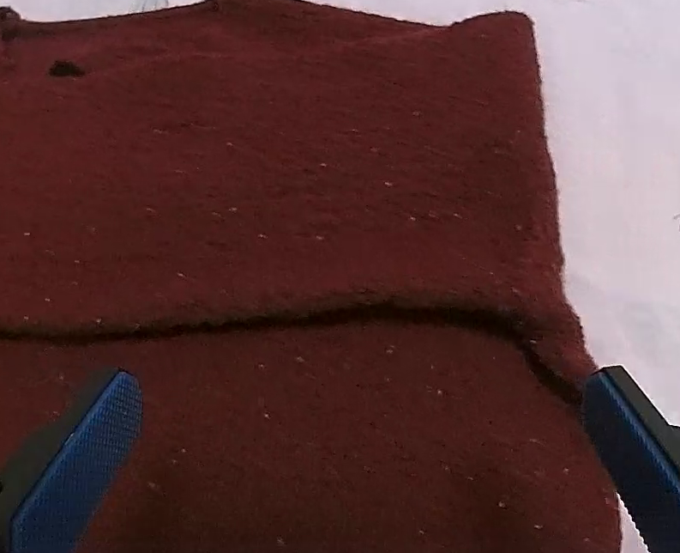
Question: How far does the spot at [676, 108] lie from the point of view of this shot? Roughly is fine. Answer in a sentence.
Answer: From the viewpoint of this photo, the spot at [676, 108] is 255 mm away.

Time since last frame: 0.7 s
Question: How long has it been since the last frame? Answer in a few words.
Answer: 0.7 s

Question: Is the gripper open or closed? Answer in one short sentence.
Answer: The gripper is open.

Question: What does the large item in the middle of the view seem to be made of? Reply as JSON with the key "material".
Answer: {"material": "fuzzy fabric, like wool"}

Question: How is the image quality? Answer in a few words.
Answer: A bit soft and grainy.

